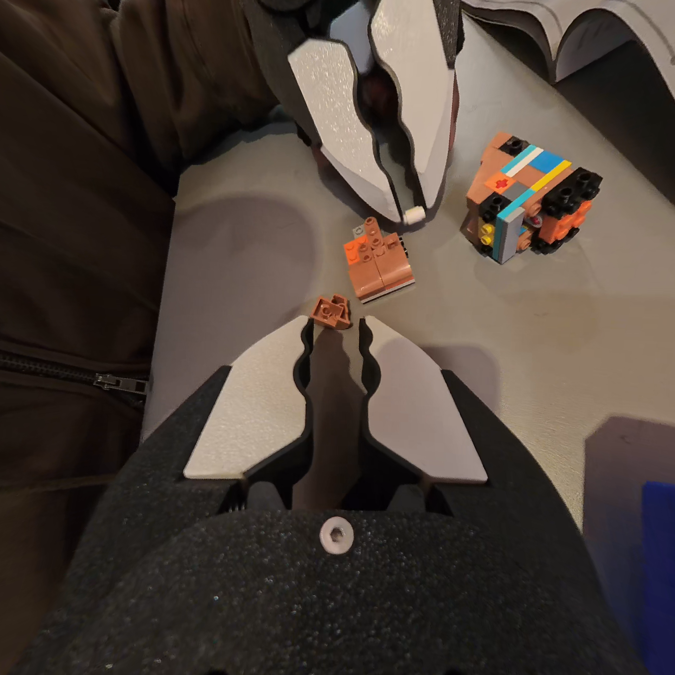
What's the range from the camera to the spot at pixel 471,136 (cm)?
17.4 cm

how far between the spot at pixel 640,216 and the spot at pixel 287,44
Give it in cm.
17.9 cm

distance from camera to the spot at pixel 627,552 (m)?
0.097 m

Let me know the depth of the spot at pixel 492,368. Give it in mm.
131 mm

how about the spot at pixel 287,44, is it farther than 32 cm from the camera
no

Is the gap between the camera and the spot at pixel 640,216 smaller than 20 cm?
yes

